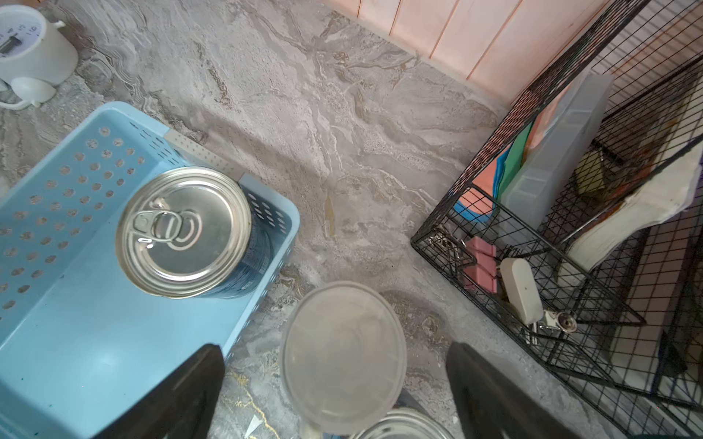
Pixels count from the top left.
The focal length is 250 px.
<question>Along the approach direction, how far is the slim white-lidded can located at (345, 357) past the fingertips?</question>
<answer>21 mm</answer>
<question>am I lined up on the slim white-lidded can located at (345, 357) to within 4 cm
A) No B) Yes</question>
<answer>B) Yes</answer>
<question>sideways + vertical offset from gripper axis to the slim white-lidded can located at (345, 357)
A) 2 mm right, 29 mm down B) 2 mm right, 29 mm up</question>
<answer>A) 2 mm right, 29 mm down</answer>
